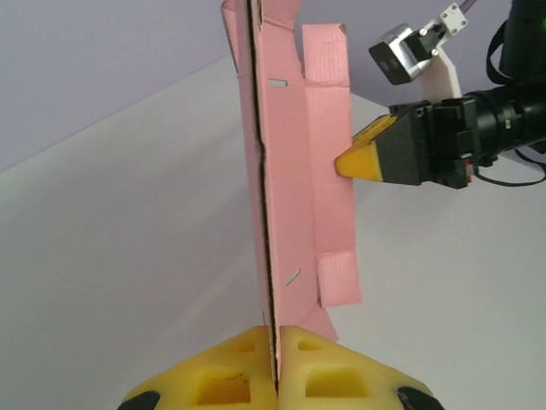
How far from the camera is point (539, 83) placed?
11.32 inches

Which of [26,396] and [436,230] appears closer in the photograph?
[26,396]

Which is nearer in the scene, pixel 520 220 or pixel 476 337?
pixel 476 337

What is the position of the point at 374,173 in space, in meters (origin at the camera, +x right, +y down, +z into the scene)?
(0.080, -0.025, 0.303)

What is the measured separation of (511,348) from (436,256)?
0.13 meters

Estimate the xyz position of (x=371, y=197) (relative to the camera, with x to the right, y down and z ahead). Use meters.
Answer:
(0.140, -0.011, 0.545)

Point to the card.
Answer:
[283,160]

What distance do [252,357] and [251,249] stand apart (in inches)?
15.20

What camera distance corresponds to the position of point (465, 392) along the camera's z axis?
1.208ft

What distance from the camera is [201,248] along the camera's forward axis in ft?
1.49

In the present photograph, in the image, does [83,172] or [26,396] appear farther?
[83,172]

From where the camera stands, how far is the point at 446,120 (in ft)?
0.98

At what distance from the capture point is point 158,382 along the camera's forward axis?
0.07 meters

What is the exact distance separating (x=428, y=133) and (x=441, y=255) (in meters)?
0.23

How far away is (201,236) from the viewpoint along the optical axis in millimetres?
467

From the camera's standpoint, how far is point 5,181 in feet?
1.63

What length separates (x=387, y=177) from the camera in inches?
11.94

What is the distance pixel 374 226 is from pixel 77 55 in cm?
48.6
